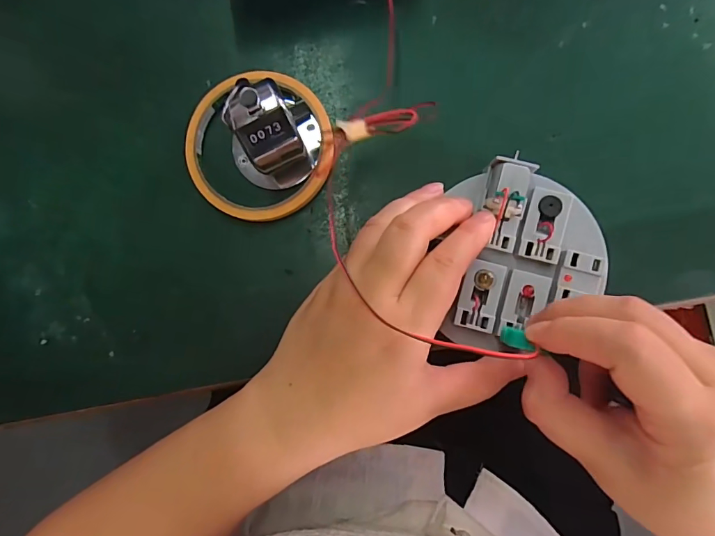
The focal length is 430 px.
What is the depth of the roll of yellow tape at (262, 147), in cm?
26.5
